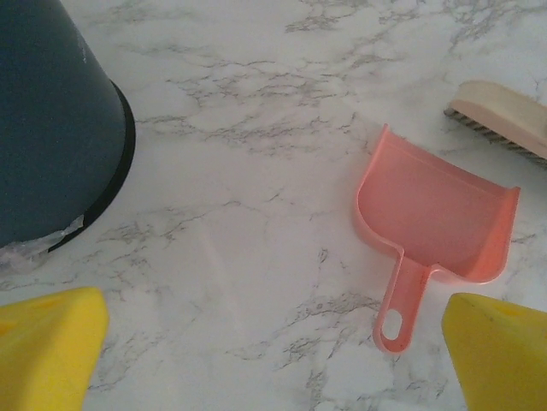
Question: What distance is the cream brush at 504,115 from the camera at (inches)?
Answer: 11.2 in

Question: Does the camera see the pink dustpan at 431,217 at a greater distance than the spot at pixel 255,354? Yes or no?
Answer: yes

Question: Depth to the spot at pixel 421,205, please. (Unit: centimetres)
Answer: 32.1 cm

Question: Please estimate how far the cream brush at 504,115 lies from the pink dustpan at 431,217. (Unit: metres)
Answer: 0.107 m

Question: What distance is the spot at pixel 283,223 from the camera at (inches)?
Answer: 12.3 in

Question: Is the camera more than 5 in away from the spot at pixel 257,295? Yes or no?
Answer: yes

